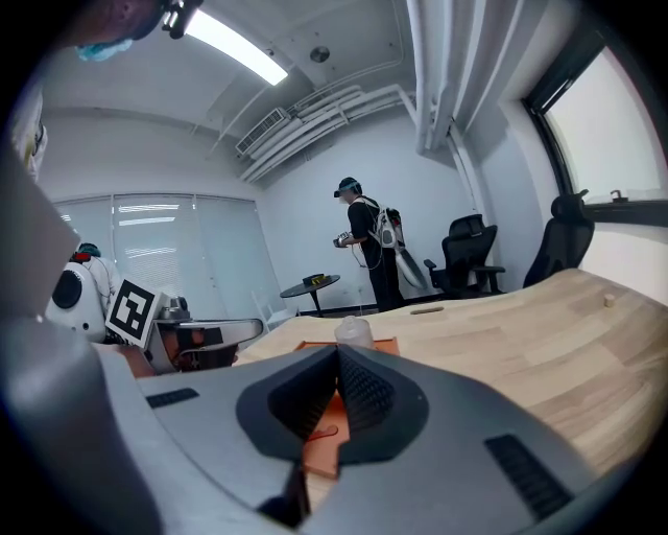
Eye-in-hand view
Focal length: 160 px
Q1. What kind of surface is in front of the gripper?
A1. A light wooden tabletop

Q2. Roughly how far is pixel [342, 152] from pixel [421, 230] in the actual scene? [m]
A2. 1.5 meters.

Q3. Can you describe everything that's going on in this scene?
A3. A grey gripper with dark, textured jaws reaches over a light wooden table, where a small whitish container sits near something flat and orange. Behind it, a person in dark clothes, wearing a cap and a pack on their back, stands near a small round black table and black office chairs. To the left are a black-and-white square marker, part of a white machine and frosted glass panels, with pipes running overhead and a window on the right.

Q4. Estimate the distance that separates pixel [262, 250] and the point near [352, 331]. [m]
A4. 2.5 meters.

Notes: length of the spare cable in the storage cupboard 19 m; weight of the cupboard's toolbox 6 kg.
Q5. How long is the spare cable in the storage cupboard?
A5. The spare cable is 19 m long.

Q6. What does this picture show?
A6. It shows a fisheye view past a gripper's jaws of a wooden table in a white room, with a person standing in the background.

